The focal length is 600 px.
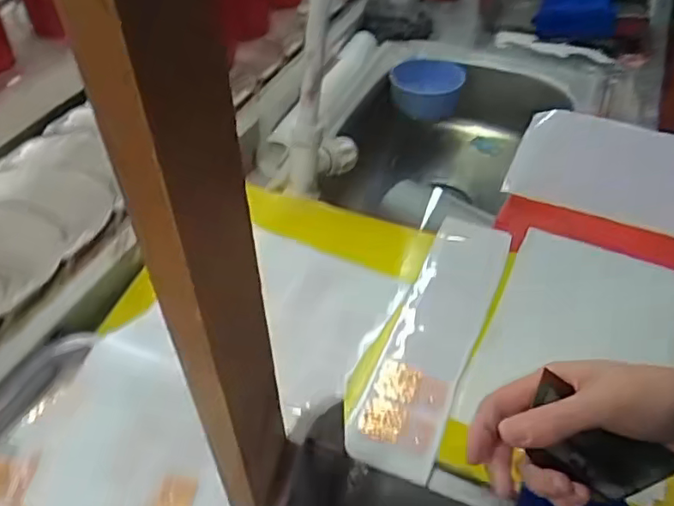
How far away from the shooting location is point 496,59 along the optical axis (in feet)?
3.195

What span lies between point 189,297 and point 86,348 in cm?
35.6

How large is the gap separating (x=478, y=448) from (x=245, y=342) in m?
0.195

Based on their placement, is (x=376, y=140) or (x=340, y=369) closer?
(x=340, y=369)

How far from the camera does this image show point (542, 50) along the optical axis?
1.003m

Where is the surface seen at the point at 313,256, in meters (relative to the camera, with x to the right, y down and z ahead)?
(-0.024, 0.004, 0.608)

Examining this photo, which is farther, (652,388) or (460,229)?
(460,229)

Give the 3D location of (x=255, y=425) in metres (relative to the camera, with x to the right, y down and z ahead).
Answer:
(-0.039, 0.081, 0.281)

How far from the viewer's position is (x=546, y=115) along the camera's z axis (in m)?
0.859

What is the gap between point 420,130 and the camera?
0.943m

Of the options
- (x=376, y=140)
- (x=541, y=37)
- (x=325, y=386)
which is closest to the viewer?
(x=325, y=386)

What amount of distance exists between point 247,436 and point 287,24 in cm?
83.3

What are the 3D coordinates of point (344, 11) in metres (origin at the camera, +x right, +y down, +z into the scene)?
(0.013, -0.439, 1.084)

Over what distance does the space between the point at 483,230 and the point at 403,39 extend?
0.489 meters

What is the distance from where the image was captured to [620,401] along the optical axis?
0.337m

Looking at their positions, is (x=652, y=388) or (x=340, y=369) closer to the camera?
(x=652, y=388)

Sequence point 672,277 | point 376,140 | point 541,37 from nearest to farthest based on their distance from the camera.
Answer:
point 672,277 → point 376,140 → point 541,37

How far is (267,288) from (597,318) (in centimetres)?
31.2

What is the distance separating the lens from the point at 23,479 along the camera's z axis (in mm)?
439

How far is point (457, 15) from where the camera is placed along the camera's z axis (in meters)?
1.080

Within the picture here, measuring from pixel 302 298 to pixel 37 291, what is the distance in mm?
243

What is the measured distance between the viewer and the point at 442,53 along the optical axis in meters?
1.034

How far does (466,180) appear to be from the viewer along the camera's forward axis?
3.024ft
